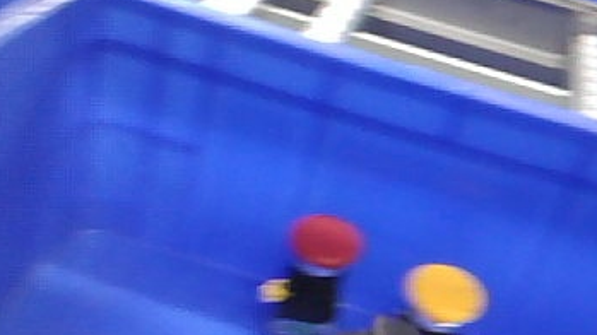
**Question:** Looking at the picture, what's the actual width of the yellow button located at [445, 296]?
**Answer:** 0.041 m

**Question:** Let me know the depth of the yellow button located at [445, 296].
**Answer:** 0.408 m

